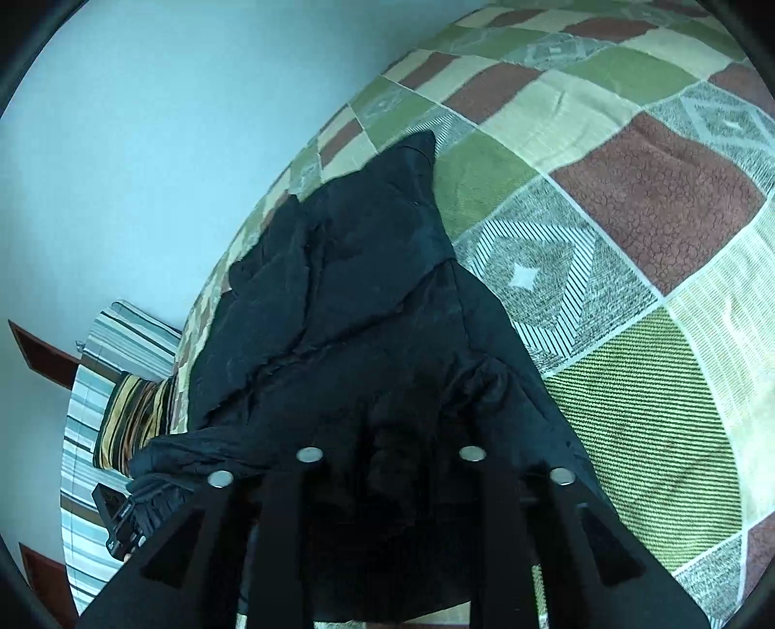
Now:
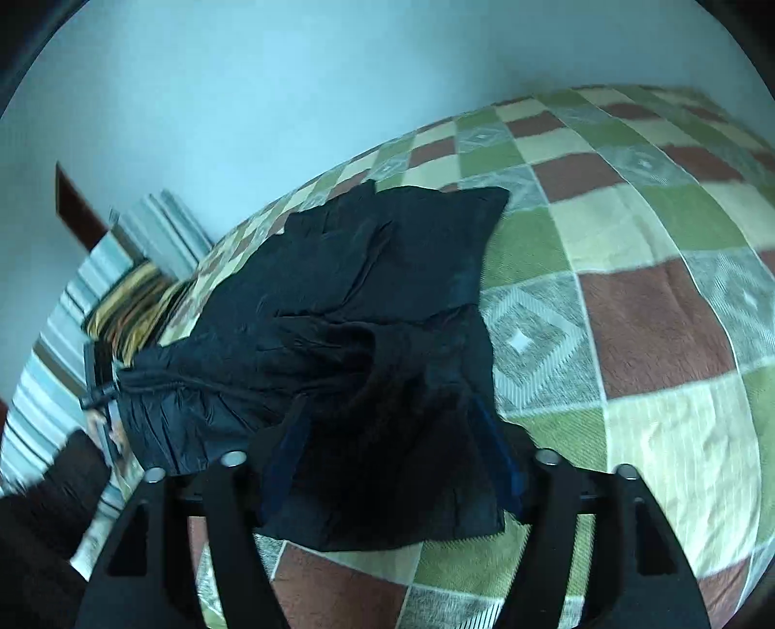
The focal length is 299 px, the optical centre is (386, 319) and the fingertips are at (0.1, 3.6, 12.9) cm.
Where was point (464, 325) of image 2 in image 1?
[451, 289]
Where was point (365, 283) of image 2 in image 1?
[320, 295]
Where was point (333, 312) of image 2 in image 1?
[300, 344]
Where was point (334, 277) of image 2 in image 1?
[286, 305]
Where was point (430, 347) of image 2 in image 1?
[423, 334]
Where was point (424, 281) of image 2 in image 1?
[380, 260]
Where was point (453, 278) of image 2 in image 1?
[412, 241]
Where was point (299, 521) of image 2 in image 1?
[355, 602]
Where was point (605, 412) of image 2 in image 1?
[670, 311]
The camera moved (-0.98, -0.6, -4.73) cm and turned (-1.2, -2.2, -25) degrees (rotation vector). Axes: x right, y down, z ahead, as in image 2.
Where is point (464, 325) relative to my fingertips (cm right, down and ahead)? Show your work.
Match in image 1: (451, 289)
Lens distortion: small
Corrected for the turn = (451, 289) rotated by (1.2, 2.2, 25) degrees = (471, 316)
Shift in y = 316 - 325 = -9 px, too small to triangulate
Estimated depth ≈ 18.7 cm
Right of the camera = (x - centre x) · depth / focal length = (464 - 386) · 18.7 / 299 = 4.9 cm
Down from the camera = (y - centre y) · depth / focal length = (325 - 319) · 18.7 / 299 = 0.4 cm
From the fingertips = (right, down, depth) - fingertips = (4.9, 0.4, 18.7) - (0.1, 3.6, 12.9) = (4.8, -3.2, 5.8) cm
Is that point where the fingertips would close? no
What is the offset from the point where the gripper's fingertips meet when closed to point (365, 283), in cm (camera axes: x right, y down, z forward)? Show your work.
Match in image 1: (320, 295)
Lens distortion: small
Corrected for the turn = (320, 295) rotated by (1.2, 2.2, 25) degrees = (349, 266)
Shift in y = 266 - 283 = -17 px
Pixels from centre = 266 - 319 = -53 px
Depth = (focal length · move down - pixels from centre · move ahead) / shift = (299 · (-0.6) - (-53) · (-4.73)) / (-17) = (-179.4 - 250.69) / (-17) = -430.09 / (-17) = 25.3 cm
Right of the camera = (x - centre x) · depth / focal length = (365 - 386) · 25.3 / 299 = -1.8 cm
Down from the camera = (y - centre y) · depth / focal length = (283 - 319) · 25.3 / 299 = -3.0 cm
From the fingertips = (right, down, depth) - fingertips = (-1.8, -3.0, 25.3) - (0.1, 3.6, 12.9) = (-1.9, -6.6, 12.4) cm
Is that point where the fingertips would close? no
